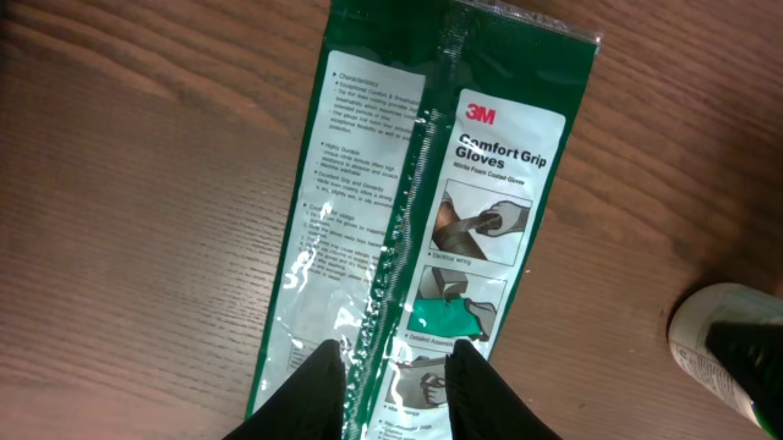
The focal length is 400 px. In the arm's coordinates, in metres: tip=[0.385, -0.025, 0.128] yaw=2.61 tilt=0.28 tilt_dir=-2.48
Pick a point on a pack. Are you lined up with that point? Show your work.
Pack: pixel (453, 75)
Going straight down, the gripper lands at: (369, 239)
Offset right in the picture: about 0.043 m
Offset up in the picture: about 0.085 m
Picture right, in the arm's axes = (cos(yaw), sin(yaw)) = (cos(2.61), sin(2.61)) = (-0.862, 0.507)
Picture up, in the arm's axes = (-sin(yaw), cos(yaw)) = (-0.507, -0.862)
Move = offset right * picture right + offset up * picture up = 0.043 * (-0.862, 0.507) + 0.085 * (-0.507, -0.862) = (-0.080, -0.051) m
New position = tip + move = (0.385, -0.025) + (-0.080, -0.051) = (0.305, -0.076) m
Distance to move = sqrt((-0.080)^2 + (-0.051)^2) = 0.095 m
Lined up (within 0.02 m)? 0.095 >= 0.02, so no
